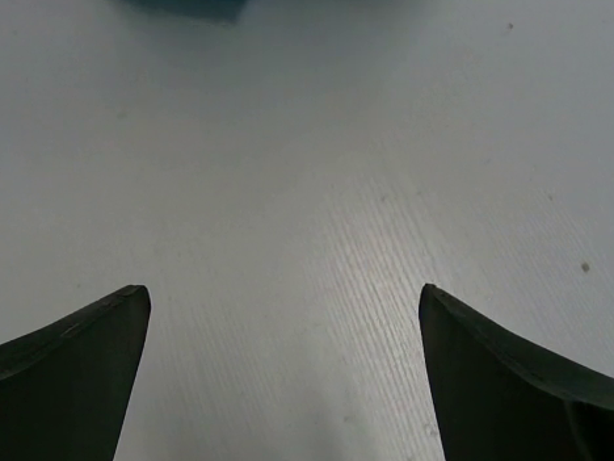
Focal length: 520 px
How far does the spot at pixel (108, 439) lie from the point of view of this shot, in centimeters? Reply in plain English.
Answer: 11.9 centimetres, roughly.
How distant is the spot at pixel (137, 301) from the spot at pixel (235, 78), in centimeters? Reply in plain English.
Answer: Estimated: 32.6 centimetres.
Does the spot at pixel (471, 378) fall at a range of less than 20 centimetres from the camera?
Answer: yes
Find the depth of the spot at pixel (235, 78). I need it in centimeters. Reply in plain English.
Answer: I'd say 43.1 centimetres.
I'd like the distance from the camera to the spot at pixel (263, 226). I need it in centimeters. Reply in plain English.
Answer: 38.7 centimetres from the camera.
Tell me if the spot at pixel (177, 415) is farther away than the spot at pixel (137, 301).
Answer: yes
What's the distance between the spot at pixel (177, 415) and the spot at pixel (108, 439), in centimeters? Reply in plain English.
Answer: About 24.4 centimetres.
How much distance lies between the spot at pixel (507, 392) and the spot at pixel (471, 378), point to point, in centimeters? Reply in plain English.
Answer: Close to 1.8 centimetres.
